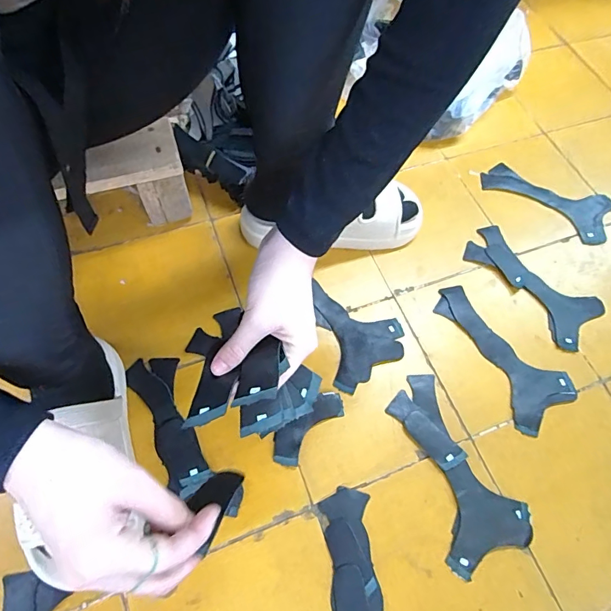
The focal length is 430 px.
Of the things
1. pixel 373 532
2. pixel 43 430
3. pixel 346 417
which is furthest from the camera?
pixel 346 417

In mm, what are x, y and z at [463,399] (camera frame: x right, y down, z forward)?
(193, 115, 527)

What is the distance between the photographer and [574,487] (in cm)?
48.4

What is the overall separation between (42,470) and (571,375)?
575mm

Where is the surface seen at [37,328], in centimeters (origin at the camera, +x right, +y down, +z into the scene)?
(-18.1, 1.5, 29.0)

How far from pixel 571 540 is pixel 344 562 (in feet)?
0.809

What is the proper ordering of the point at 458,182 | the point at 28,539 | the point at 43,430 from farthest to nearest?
the point at 458,182 > the point at 28,539 > the point at 43,430

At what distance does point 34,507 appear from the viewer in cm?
24.6

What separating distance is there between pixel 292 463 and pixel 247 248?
0.966ft

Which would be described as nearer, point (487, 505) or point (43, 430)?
point (43, 430)

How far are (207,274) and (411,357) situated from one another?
11.47 inches

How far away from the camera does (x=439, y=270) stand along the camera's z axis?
0.610 meters

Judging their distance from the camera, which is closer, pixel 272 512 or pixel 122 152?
pixel 272 512

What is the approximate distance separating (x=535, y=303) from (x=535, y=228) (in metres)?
0.128

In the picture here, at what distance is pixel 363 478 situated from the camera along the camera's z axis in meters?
0.479

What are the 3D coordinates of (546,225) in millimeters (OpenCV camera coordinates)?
(365, -122, 655)

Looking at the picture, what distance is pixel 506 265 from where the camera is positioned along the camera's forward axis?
614mm

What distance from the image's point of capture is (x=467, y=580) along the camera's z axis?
44.0 centimetres

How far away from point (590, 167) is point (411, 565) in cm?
65.9

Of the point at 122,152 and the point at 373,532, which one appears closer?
the point at 373,532

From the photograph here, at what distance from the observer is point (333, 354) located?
0.541 metres

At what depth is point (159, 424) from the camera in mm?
490

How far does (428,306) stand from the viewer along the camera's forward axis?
1.920 ft
